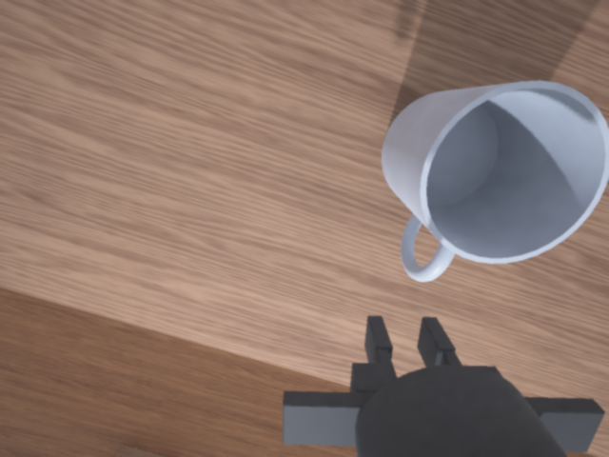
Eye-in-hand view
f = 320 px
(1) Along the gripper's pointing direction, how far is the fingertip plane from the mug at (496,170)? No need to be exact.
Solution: 12 cm
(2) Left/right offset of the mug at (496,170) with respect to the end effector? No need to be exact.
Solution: Right by 10 cm
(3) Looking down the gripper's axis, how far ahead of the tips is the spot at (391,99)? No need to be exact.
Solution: 13 cm
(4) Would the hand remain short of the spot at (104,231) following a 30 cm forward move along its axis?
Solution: No
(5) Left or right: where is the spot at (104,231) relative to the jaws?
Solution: Left
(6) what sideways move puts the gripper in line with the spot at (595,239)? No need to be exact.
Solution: Right by 20 cm
